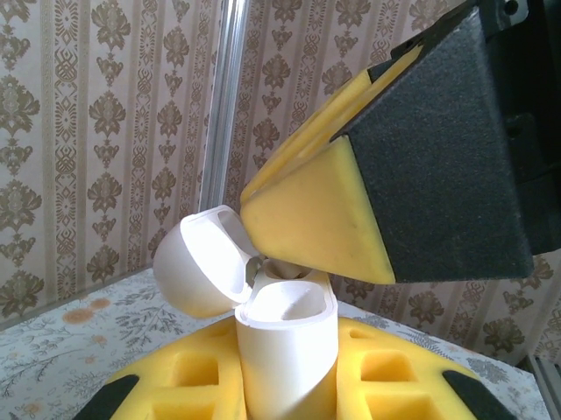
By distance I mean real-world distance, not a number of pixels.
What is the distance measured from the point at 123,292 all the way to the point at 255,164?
1.284 feet

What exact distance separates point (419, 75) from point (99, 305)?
60.3 centimetres

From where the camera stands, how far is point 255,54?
2.477ft

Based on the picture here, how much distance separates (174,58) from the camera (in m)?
0.65

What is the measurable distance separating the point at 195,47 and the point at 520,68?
2.368ft

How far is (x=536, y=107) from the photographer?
80 mm

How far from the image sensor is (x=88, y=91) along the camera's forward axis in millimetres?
518

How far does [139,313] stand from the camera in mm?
544

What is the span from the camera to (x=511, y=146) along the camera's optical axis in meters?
0.08

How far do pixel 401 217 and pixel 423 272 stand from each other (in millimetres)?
14

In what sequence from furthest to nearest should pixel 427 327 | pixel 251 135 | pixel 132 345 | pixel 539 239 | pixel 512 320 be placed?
pixel 251 135 → pixel 427 327 → pixel 512 320 → pixel 132 345 → pixel 539 239

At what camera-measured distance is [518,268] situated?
2.99 inches

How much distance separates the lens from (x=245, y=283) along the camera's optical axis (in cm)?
7.5

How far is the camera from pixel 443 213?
0.236 feet

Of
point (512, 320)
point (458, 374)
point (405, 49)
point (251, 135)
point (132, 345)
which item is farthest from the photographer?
point (251, 135)

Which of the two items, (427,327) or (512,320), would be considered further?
(427,327)

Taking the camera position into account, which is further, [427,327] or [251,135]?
[251,135]

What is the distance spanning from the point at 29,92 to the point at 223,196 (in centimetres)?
46.6

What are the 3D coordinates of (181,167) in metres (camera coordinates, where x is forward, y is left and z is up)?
(0.753, 0.226, 0.095)

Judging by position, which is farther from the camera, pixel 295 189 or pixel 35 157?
pixel 35 157

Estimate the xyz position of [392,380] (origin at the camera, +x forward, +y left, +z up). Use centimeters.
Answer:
(7.0, -2.2, -3.5)

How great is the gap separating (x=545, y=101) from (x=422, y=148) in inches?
1.42

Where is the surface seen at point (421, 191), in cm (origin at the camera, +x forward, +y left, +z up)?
(7.1, -2.9, 0.4)
